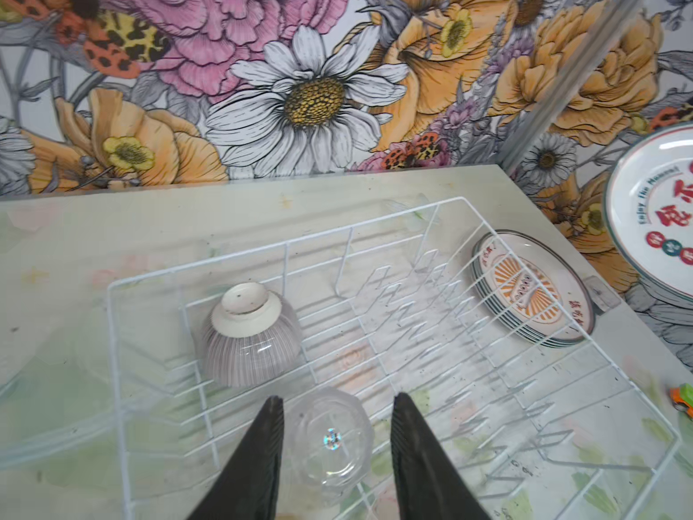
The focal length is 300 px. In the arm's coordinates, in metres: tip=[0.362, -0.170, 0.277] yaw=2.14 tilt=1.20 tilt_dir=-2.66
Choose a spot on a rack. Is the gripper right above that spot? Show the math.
Rack: at (554, 436)
Going straight down, the gripper lands at: (273, 493)
Error right in the picture ≈ 0.345 m
Error up in the picture ≈ 0.056 m
Picture right, in the arm's axes = (cos(yaw), sin(yaw)) = (cos(2.14), sin(2.14)) = (-0.539, 0.842)
Picture up, in the arm's axes = (-sin(yaw), cos(yaw)) = (-0.842, -0.539)
Move = error right × picture right + error up × picture up = 0.345 × (-0.539, 0.842) + 0.056 × (-0.842, -0.539) = (-0.233, 0.260) m
Goal = tip + move = (0.362, -0.170) + (-0.233, 0.260) = (0.129, 0.090) m
Length of the move = √((-0.233)² + 0.260²) = 0.349 m
Lined up (within 0.02 m)? 0.349 ≥ 0.02, so no
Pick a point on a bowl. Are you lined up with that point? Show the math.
Bowl: at (250, 343)
Going straight down, the gripper lands at: (273, 493)
Error right in the picture ≈ -0.042 m
Error up in the picture ≈ 0.101 m
Picture right, in the arm's axes = (cos(yaw), sin(yaw)) = (cos(2.14), sin(2.14)) = (-0.539, 0.842)
Picture up, in the arm's axes = (-sin(yaw), cos(yaw)) = (-0.842, -0.539)
Move = error right × picture right + error up × picture up = -0.042 × (-0.539, 0.842) + 0.101 × (-0.842, -0.539) = (-0.062, -0.090) m
Goal = tip + move = (0.362, -0.170) + (-0.062, -0.090) = (0.300, -0.260) m
Length of the move = √((-0.062)² + (-0.090)²) = 0.109 m
Lined up (within 0.02 m)? 0.109 ≥ 0.02, so no
